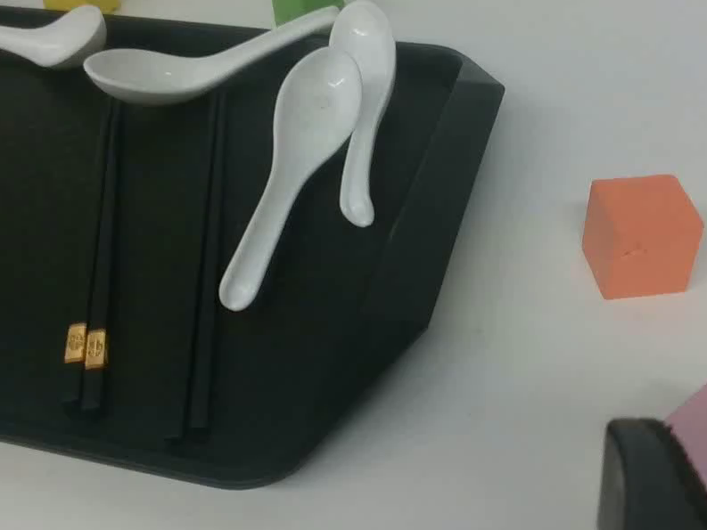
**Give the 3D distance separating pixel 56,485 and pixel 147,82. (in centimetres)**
I'd say 23.4 cm.

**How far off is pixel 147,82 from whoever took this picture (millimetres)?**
It's about 432 mm away.

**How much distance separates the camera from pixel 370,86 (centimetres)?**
Roughly 41.3 cm.

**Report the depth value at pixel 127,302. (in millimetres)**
Looks like 330 mm.

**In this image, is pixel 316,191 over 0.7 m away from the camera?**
Nope.

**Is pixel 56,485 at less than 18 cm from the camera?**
Nope.

